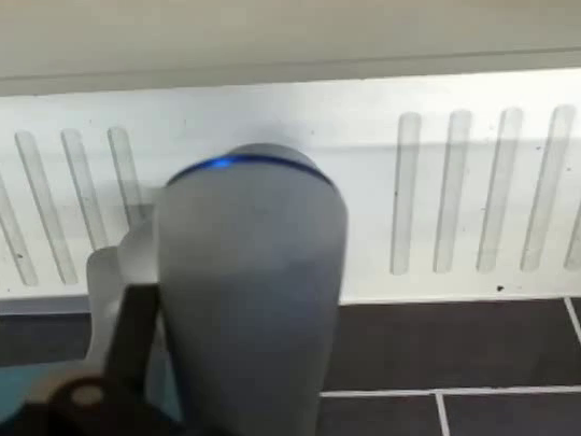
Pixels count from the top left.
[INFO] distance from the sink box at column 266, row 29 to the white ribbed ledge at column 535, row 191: 5.0 in
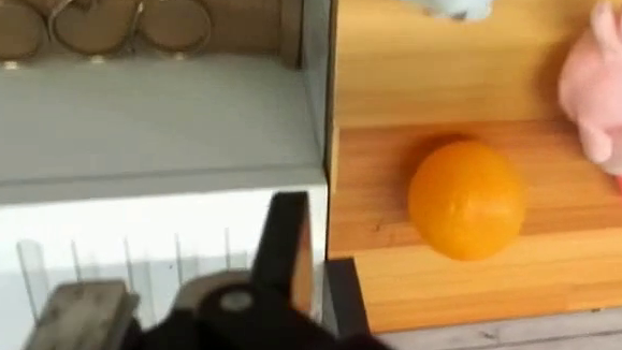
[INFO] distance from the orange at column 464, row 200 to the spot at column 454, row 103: 1.4 in
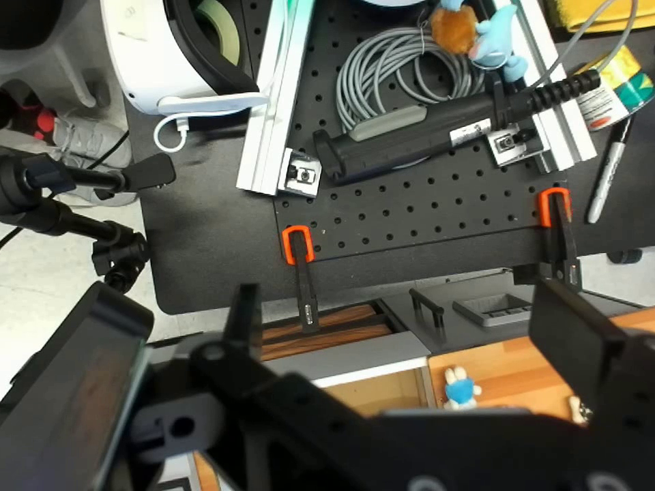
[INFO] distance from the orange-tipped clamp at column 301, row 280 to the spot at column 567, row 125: 12.3 in
